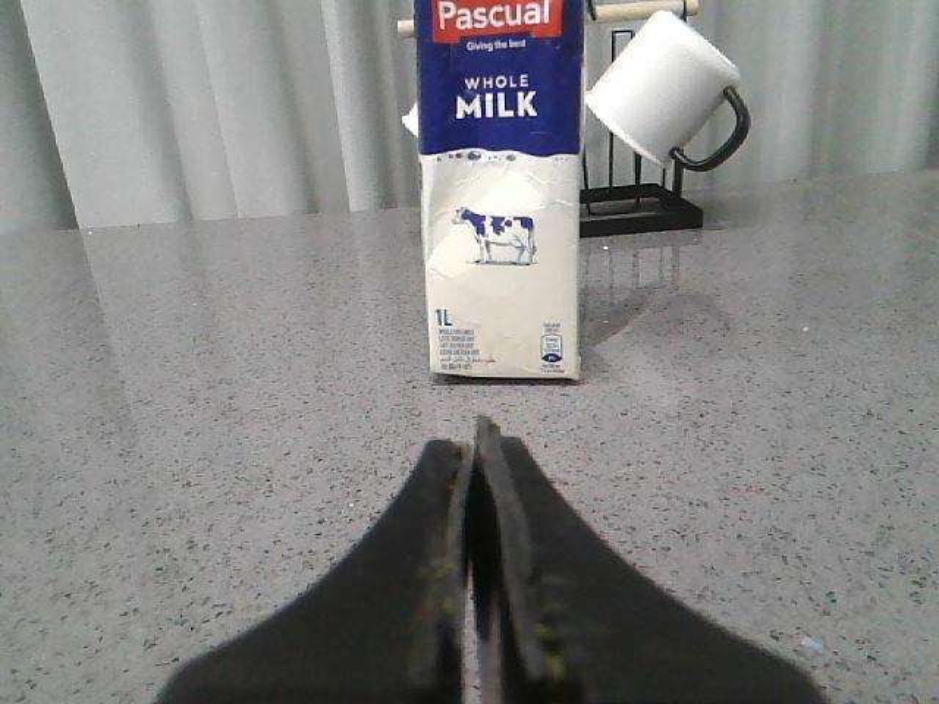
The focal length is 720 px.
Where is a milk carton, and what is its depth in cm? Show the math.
Pixel: (501, 62)
Edges: (423, 189), (578, 189)
Size in the image = 578 − 423 = 155 px
Real size ≈ 7.0 cm
Depth = focal length × real size / size in the image = 720 × 7.0 / 155 = 32.5 cm
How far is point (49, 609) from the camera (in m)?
0.235
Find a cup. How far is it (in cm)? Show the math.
Pixel: (669, 79)
Edges: (619, 54), (737, 148)
Size in the image = √((737 − 619)² + (148 − 54)²) = 151 px
Real size ≈ 11.5 cm
Depth = focal length × real size / size in the image = 720 × 11.5 / 151 = 54.8 cm
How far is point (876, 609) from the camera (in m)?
0.211
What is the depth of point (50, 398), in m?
0.386
